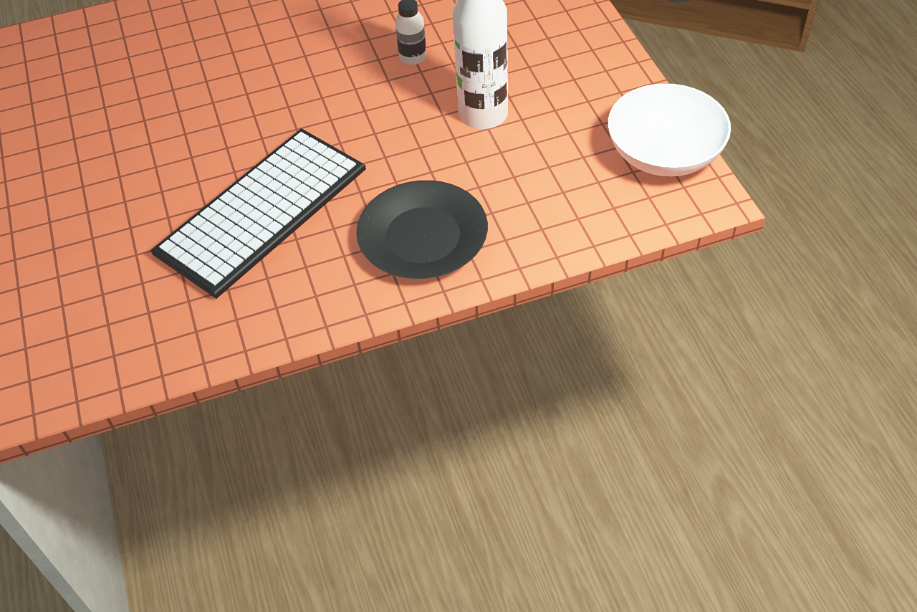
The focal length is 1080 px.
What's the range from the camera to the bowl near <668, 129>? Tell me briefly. 1.60 metres.
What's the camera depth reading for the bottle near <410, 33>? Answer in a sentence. I'd say 1.68 metres.
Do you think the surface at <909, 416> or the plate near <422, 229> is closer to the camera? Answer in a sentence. The plate near <422, 229> is closer to the camera.
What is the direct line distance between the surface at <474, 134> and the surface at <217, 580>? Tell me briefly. roughly 0.96 metres
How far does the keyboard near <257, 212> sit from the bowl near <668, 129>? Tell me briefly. Around 0.61 metres.
